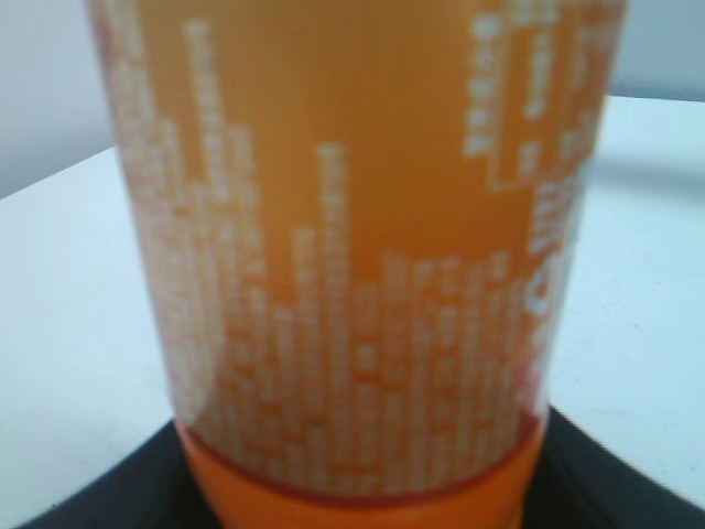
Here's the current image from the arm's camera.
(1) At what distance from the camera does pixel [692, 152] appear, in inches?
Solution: 15.1 inches
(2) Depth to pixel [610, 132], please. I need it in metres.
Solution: 0.429 metres
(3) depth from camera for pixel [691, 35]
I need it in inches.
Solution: 19.0 inches
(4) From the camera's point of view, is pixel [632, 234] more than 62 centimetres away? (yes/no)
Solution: no
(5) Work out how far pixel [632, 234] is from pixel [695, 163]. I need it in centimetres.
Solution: 11.6 centimetres
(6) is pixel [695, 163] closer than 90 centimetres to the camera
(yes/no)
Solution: yes
